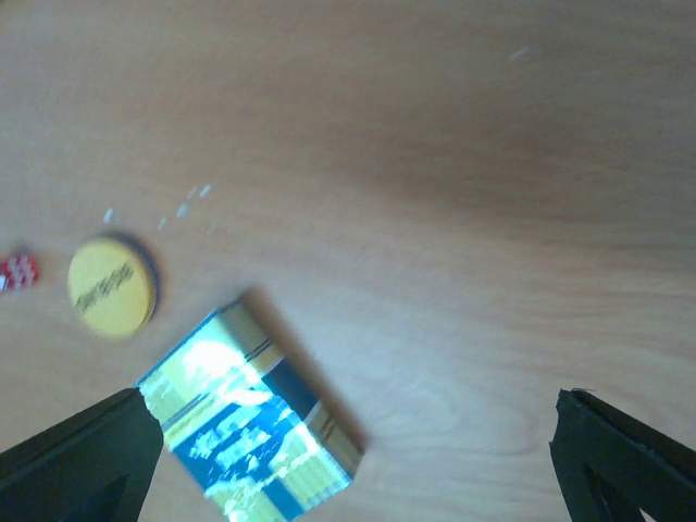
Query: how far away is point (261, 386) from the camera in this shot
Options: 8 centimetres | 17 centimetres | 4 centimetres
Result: 17 centimetres
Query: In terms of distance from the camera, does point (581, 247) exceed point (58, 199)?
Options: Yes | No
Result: No
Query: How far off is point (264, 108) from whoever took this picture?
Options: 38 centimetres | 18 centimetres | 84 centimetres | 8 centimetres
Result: 18 centimetres
